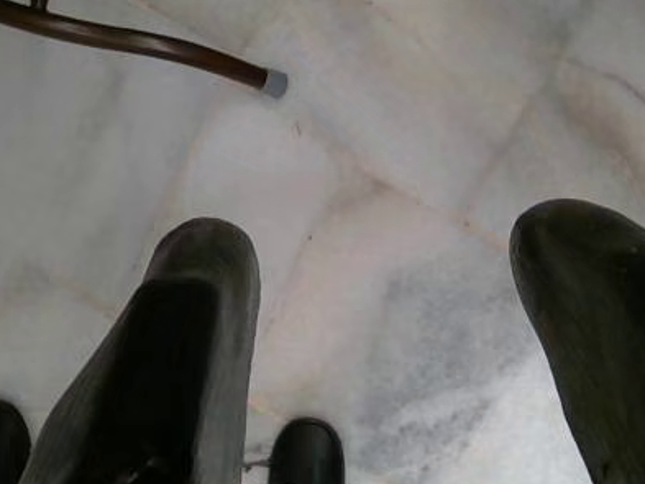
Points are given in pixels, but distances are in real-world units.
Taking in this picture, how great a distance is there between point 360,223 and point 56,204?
0.310 metres

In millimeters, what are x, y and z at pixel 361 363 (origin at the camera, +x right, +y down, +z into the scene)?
(37, 116, 641)

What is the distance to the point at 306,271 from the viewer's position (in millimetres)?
654

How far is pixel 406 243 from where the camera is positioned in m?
0.654

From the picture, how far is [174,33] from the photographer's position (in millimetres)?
688

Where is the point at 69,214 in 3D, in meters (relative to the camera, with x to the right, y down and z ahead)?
(-0.258, -0.028, 0.671)

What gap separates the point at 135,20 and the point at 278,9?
5.97 inches

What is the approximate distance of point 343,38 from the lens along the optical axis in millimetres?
680

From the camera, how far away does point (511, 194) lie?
65.7cm

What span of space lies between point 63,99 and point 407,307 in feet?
1.360

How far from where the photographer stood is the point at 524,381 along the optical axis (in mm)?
634

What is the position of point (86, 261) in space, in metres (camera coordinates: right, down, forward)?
(-0.238, 0.020, 0.664)

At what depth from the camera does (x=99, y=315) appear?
0.657 meters

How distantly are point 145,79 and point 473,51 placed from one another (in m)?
0.339

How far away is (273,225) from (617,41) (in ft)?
1.297

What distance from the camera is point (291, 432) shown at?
24.78 inches

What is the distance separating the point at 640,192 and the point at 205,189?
43.1cm

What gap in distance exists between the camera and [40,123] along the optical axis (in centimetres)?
68.3
